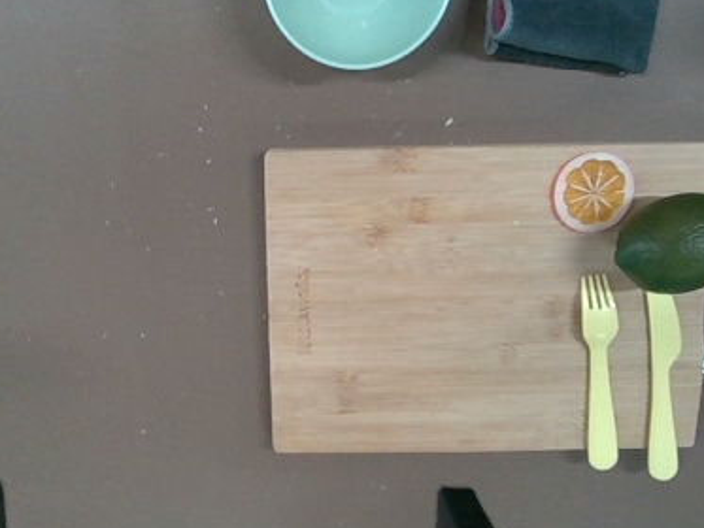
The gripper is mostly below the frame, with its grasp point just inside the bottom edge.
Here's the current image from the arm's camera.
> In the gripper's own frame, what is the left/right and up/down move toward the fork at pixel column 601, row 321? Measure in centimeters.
25 right / 4 down
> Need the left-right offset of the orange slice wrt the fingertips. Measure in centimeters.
24 right
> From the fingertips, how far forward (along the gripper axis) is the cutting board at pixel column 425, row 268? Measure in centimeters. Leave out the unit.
37
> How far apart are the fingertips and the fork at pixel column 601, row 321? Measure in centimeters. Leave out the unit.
44
